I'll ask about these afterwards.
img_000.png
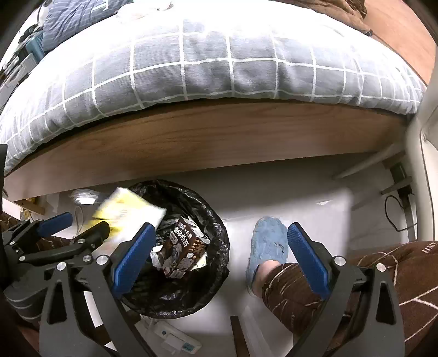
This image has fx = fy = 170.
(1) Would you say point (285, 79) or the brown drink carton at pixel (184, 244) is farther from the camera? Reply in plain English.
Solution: That would be the brown drink carton at pixel (184, 244).
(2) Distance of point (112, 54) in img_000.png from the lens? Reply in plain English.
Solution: 4.2 in, roughly.
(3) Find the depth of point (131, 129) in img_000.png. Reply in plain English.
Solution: Around 7.8 in.
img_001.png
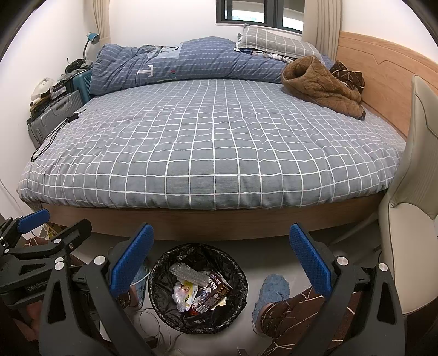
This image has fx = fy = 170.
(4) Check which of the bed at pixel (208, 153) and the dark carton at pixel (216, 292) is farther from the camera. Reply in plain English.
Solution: The dark carton, by depth.
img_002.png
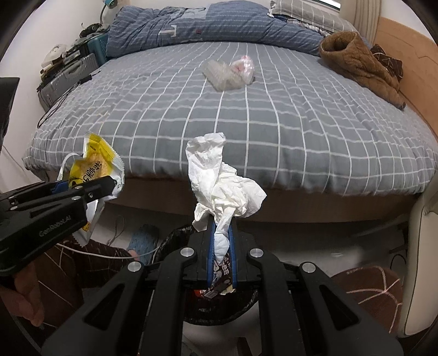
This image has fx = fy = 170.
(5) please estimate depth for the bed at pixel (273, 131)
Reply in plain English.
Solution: Roughly 9.7 in.
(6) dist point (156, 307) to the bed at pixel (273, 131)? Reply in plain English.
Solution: That's roughly 10.1 in.
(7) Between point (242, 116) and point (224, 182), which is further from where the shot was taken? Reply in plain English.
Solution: Probably point (242, 116).
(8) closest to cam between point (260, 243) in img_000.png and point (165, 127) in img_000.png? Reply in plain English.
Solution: Point (165, 127) in img_000.png is closest.
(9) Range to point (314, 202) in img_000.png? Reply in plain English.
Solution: I'd say 22.3 in.
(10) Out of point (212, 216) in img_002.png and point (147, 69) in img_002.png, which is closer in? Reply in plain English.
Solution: That would be point (212, 216) in img_002.png.
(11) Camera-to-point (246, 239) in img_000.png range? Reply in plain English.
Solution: 20.4 in from the camera.
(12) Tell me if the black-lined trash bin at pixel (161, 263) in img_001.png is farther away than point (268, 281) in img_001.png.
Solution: no
